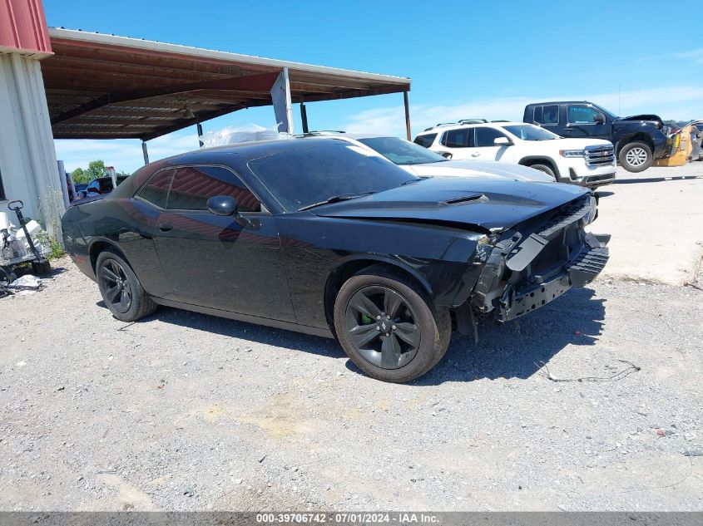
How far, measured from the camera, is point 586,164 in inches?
459

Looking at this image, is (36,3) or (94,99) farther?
(94,99)

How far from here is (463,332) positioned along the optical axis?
11.2ft

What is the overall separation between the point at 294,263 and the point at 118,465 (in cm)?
165

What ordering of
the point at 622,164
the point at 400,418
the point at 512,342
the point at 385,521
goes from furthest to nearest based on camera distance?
the point at 622,164 → the point at 512,342 → the point at 400,418 → the point at 385,521

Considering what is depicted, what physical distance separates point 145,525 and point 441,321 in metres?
1.90

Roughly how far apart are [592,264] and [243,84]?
501 inches

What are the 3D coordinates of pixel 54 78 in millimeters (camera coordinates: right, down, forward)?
(-7505, -4667, 13914)

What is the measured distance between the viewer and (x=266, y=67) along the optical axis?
13.7 metres

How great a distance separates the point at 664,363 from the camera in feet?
11.9

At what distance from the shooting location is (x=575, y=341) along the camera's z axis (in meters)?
4.08

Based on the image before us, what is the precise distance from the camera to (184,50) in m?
11.7

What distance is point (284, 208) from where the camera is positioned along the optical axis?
3998 millimetres

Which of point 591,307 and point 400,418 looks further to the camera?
point 591,307

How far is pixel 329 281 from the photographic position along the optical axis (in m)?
3.74

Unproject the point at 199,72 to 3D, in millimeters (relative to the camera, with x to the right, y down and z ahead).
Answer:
(-4102, -5133, 14836)

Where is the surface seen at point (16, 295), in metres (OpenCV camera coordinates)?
(-4.47, 0.43, 7.34)

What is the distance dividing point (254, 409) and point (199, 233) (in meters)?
1.60

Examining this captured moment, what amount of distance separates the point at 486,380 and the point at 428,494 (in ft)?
3.91

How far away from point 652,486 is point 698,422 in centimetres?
68

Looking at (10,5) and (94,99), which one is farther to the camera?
(94,99)

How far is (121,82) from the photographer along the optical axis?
15258 mm

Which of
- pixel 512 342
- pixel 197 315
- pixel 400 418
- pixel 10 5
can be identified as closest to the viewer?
pixel 400 418
